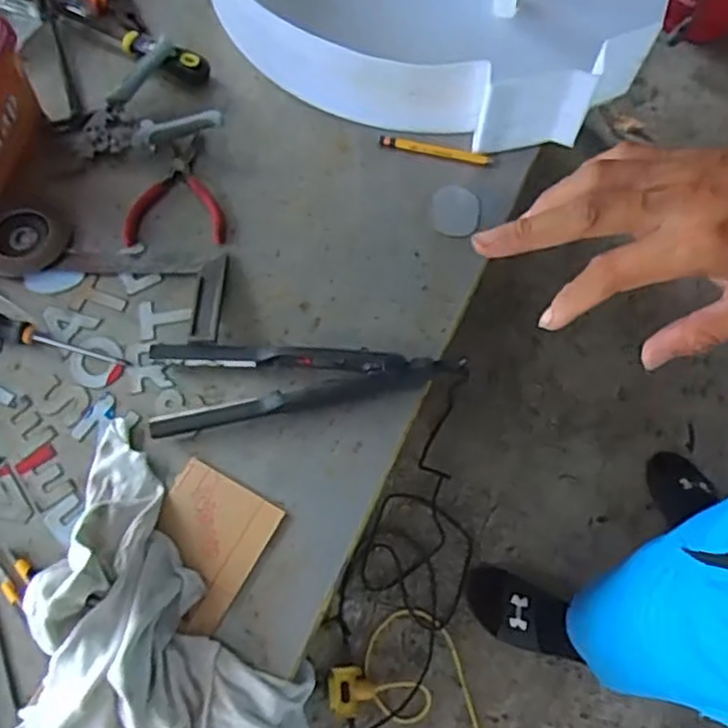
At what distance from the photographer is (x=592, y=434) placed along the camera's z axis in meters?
1.46

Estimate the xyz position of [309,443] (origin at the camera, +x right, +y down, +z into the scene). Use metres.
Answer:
(-0.052, 0.076, 0.676)

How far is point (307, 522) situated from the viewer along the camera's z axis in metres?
0.65

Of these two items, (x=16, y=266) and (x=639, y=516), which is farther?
(x=639, y=516)

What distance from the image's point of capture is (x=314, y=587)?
0.62m

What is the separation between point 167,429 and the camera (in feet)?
2.15

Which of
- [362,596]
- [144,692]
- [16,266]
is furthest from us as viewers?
[362,596]

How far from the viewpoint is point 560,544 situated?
138.6cm

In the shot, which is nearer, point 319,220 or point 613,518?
point 319,220

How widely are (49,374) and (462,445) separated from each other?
903 millimetres

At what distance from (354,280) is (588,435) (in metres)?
0.89

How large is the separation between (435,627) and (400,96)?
0.98m

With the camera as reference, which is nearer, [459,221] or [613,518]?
[459,221]

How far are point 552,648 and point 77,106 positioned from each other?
1.14m

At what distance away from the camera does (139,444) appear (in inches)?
26.27

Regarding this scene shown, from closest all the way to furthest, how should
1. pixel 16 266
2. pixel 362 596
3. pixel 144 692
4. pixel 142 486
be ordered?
pixel 144 692 < pixel 142 486 < pixel 16 266 < pixel 362 596

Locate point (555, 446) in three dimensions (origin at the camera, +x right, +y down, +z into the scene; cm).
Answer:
(39.2, 17.0, 145.0)

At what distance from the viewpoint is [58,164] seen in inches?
30.48

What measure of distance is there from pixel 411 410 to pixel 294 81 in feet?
1.28

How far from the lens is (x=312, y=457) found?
0.67 m

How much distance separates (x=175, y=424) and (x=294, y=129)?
14.35 inches

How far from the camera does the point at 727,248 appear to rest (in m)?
0.33

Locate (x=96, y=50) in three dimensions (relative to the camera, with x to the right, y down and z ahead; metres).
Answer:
(-0.315, -0.368, 0.833)
